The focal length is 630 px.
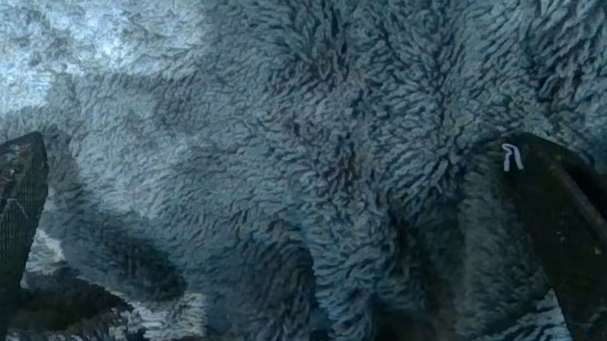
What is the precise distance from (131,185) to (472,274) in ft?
0.188

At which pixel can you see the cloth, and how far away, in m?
[303, 76], 0.096 m

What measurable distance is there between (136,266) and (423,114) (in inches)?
2.16

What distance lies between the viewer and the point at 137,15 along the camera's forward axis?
9.2 cm

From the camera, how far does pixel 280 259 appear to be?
107 millimetres

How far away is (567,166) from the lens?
93mm

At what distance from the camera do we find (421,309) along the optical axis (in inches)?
4.32

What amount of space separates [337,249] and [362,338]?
1.8 centimetres

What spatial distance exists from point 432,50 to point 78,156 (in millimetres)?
58

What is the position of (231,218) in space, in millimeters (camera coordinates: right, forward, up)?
(-12, 104, -8)

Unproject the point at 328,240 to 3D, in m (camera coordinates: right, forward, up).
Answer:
(0.004, 0.105, -0.012)

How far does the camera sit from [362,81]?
3.81 inches

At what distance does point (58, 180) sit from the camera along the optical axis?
10.2cm

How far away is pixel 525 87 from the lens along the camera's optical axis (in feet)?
0.326

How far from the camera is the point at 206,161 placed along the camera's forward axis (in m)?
0.100
